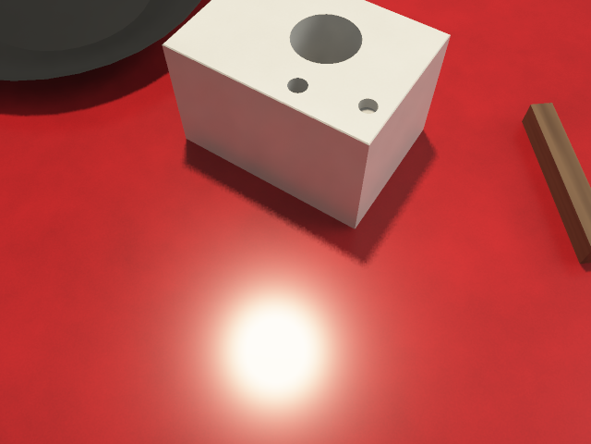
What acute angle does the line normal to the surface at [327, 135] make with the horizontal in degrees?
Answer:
0
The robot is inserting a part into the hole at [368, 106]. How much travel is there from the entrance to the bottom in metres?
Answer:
0.005
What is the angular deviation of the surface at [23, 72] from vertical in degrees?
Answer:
65
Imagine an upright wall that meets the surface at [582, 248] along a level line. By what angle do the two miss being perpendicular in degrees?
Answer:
90
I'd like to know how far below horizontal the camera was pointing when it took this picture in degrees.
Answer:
59
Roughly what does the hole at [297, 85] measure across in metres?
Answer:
0.009
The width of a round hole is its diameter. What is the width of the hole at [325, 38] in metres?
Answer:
0.034
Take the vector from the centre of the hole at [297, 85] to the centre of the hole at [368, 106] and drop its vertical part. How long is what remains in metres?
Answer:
0.032
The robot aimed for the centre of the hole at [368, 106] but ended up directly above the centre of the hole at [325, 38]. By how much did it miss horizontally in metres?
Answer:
0.045
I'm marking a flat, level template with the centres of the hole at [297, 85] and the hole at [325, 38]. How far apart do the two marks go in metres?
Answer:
0.033
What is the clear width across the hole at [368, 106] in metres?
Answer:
0.009
